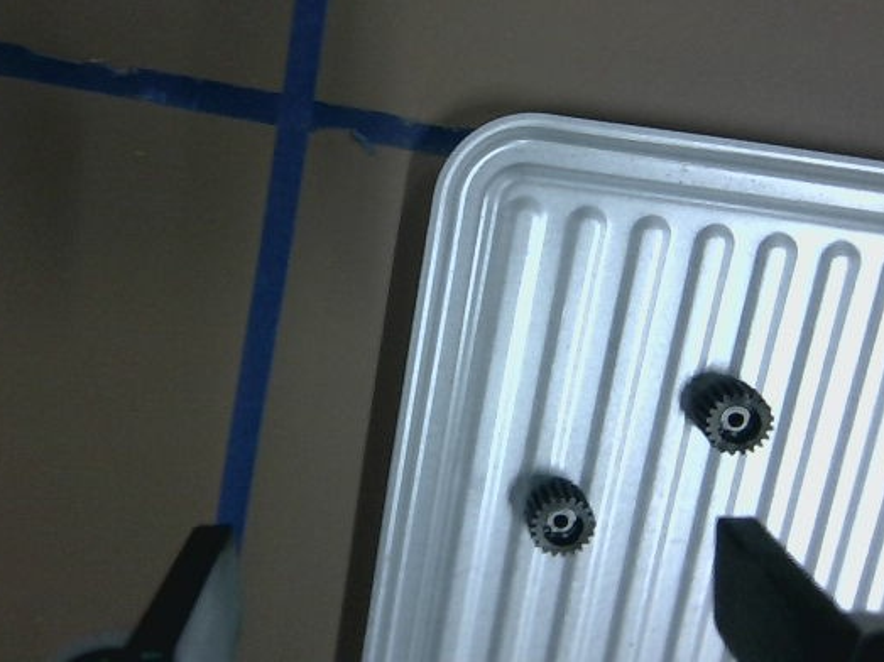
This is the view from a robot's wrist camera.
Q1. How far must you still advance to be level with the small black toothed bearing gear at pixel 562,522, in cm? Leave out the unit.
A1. 8.6

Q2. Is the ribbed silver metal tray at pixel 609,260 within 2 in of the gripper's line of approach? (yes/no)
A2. No

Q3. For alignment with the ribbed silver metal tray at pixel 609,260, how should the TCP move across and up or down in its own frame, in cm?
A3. right 4.8 / up 5.0

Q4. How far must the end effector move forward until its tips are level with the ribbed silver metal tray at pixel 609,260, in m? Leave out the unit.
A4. 0.086

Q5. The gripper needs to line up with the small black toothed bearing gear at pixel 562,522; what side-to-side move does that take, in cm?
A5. right 3.5

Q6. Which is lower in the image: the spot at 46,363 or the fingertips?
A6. The fingertips

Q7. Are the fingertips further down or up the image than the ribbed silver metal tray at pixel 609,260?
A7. Down

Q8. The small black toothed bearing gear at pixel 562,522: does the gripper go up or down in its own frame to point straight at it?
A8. down

